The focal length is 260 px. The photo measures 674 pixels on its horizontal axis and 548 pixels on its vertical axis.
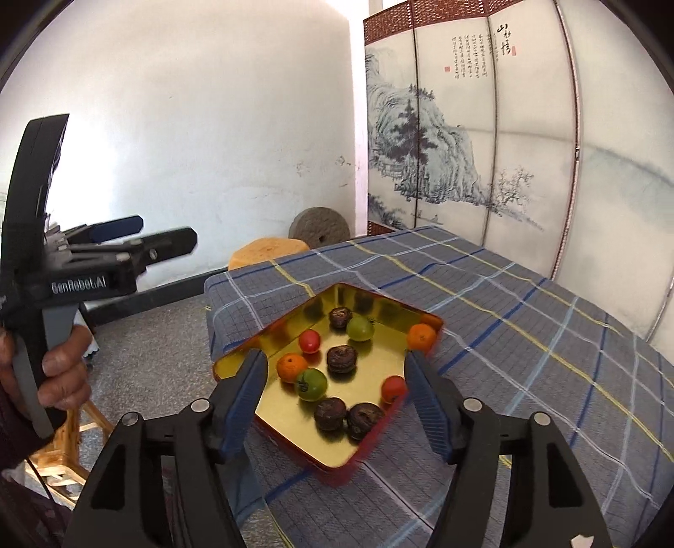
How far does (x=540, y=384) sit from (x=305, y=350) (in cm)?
32.8

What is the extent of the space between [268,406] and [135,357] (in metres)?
1.355

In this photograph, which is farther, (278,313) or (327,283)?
(327,283)

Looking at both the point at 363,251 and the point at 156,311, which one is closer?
the point at 363,251

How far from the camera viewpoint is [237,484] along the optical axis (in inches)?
8.59

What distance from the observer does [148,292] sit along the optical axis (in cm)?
144.9

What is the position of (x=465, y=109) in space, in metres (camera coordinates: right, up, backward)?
(0.658, 0.891, -0.954)

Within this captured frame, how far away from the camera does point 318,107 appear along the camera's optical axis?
147.5 centimetres

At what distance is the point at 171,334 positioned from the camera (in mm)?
1277

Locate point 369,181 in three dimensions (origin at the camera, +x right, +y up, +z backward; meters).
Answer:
(0.258, 0.777, -1.795)

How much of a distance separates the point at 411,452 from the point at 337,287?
25.8 cm

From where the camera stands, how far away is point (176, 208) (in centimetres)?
135.3

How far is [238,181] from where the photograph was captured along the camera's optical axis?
1482mm

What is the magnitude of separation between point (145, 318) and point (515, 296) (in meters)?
1.902

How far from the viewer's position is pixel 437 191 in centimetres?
132.1

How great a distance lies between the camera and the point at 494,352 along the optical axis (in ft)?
1.035

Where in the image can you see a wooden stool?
[63,455]

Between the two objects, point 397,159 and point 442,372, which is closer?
point 442,372
